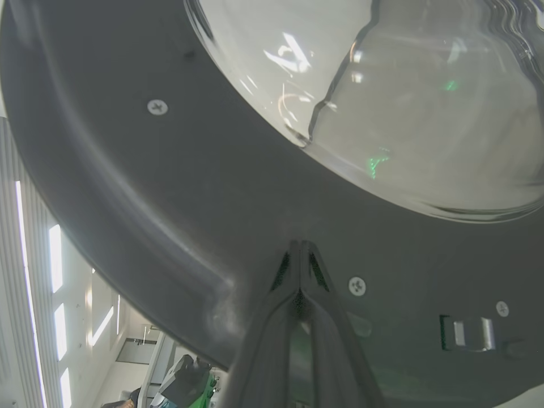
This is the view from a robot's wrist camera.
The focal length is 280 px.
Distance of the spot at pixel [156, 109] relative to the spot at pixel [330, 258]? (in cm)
~10.0 cm
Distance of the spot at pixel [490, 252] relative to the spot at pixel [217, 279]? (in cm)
~14.0 cm
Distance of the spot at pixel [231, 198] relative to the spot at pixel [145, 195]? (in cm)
~3.3 cm
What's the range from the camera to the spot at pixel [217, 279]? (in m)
~0.106 m
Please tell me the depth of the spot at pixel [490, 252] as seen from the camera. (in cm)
~13.6 cm
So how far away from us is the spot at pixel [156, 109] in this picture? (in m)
~0.128 m
